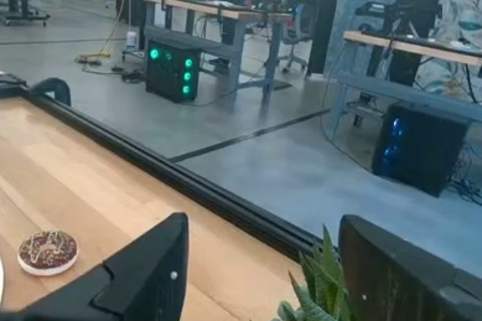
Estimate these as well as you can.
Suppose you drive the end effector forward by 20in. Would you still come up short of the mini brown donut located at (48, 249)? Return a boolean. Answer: False
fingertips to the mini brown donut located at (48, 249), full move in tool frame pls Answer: 0.162m left, 0.133m down, 0.204m forward
